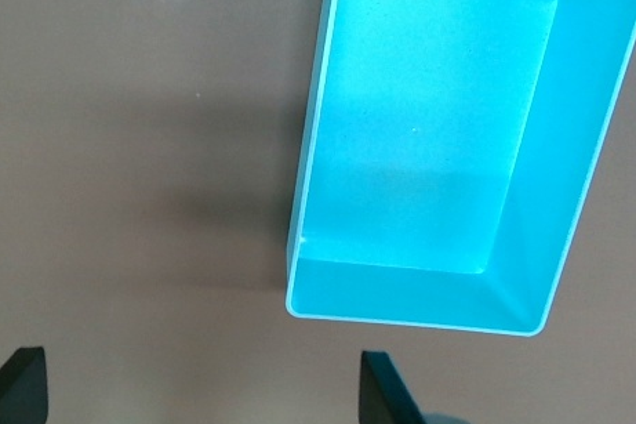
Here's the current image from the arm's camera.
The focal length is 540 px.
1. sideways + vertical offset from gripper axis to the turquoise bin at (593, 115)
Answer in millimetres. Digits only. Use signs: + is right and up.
[302, 73]
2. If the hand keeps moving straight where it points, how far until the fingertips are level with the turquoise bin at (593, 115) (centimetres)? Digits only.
28.0
